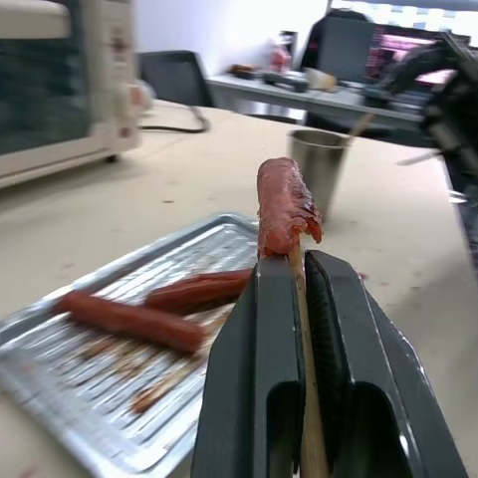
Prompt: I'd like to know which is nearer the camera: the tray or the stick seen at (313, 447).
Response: the stick

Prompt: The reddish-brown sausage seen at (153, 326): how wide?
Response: 0.7 in

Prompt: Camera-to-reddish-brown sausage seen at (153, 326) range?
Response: 9.0 in

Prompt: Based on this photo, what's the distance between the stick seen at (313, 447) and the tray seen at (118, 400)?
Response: 6.2 in

